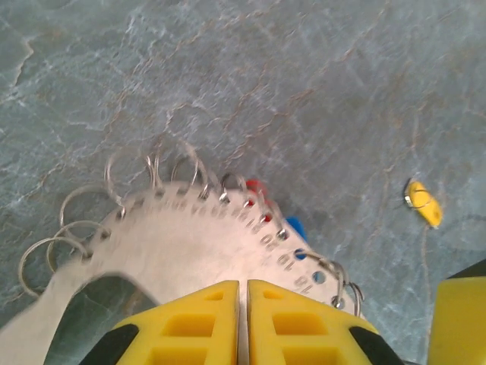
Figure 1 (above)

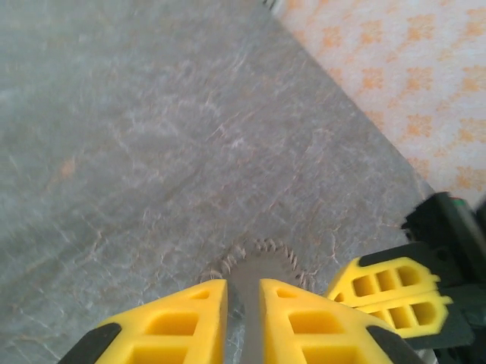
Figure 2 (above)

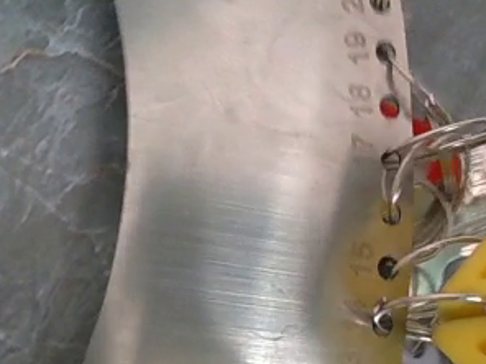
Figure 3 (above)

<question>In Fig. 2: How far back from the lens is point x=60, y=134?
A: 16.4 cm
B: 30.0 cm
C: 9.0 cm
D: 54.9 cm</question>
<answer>B: 30.0 cm</answer>
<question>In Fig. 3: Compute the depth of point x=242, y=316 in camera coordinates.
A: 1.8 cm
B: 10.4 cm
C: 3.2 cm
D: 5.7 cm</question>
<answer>B: 10.4 cm</answer>
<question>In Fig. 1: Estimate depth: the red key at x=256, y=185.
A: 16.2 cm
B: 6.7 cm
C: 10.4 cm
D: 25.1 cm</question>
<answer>A: 16.2 cm</answer>
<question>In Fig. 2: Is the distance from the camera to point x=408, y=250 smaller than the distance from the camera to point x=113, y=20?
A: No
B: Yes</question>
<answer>B: Yes</answer>
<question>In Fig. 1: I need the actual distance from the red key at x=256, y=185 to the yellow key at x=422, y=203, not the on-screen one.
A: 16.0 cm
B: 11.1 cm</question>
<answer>A: 16.0 cm</answer>
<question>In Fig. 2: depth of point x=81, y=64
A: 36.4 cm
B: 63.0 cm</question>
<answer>A: 36.4 cm</answer>
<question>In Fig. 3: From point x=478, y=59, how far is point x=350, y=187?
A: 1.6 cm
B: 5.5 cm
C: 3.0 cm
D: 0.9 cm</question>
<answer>B: 5.5 cm</answer>
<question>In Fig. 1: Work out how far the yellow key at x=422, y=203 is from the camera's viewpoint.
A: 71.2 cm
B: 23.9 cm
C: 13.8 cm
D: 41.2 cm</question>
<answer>B: 23.9 cm</answer>
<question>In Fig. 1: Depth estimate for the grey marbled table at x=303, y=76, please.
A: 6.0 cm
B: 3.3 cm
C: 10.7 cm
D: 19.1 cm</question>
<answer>D: 19.1 cm</answer>
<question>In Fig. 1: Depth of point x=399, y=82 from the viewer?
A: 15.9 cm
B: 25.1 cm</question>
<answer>B: 25.1 cm</answer>
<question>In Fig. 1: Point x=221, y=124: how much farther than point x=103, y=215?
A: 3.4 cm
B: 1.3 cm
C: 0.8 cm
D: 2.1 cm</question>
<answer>A: 3.4 cm</answer>
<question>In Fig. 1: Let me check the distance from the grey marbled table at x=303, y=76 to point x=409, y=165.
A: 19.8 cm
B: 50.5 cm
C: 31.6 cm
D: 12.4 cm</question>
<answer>D: 12.4 cm</answer>
